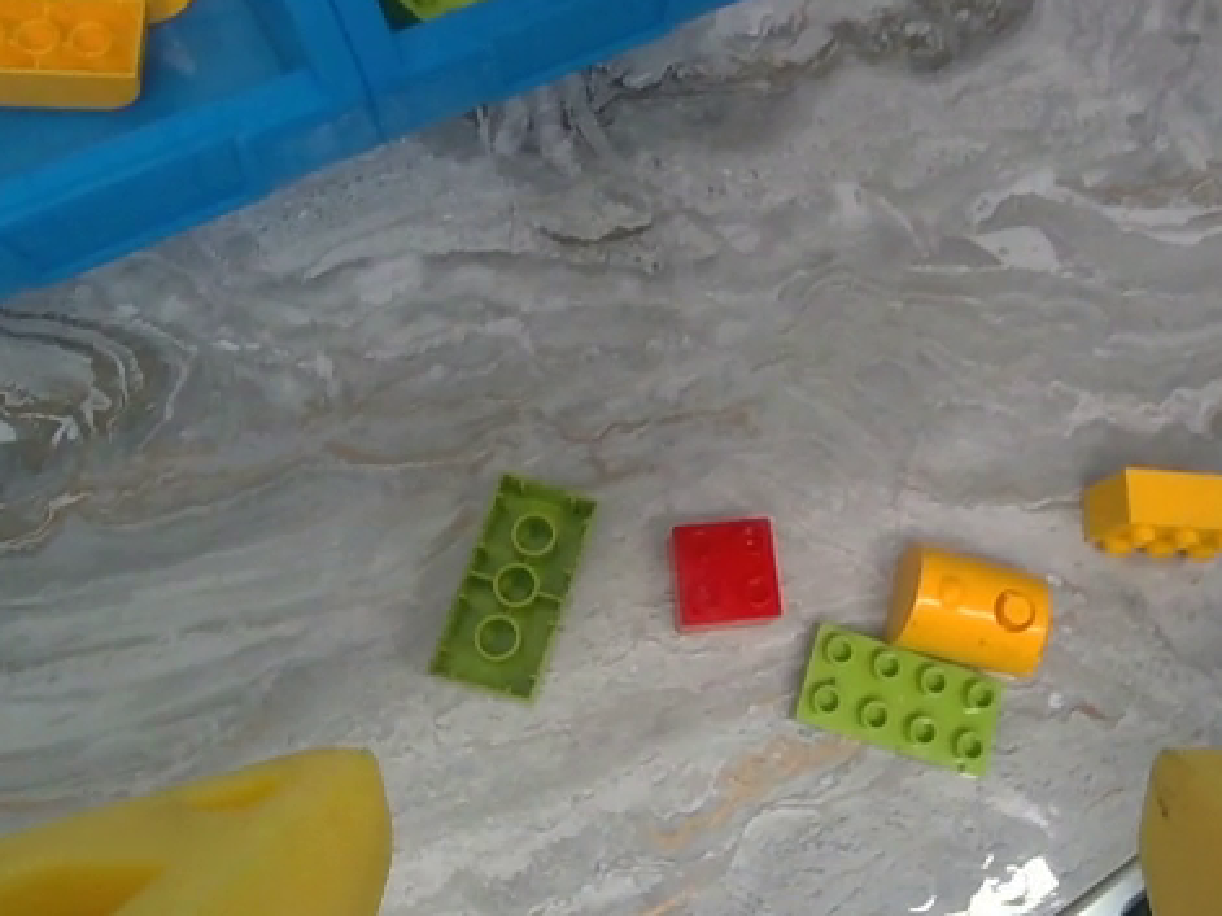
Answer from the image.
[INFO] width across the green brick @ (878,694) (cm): 3.1
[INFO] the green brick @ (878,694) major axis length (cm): 6.3
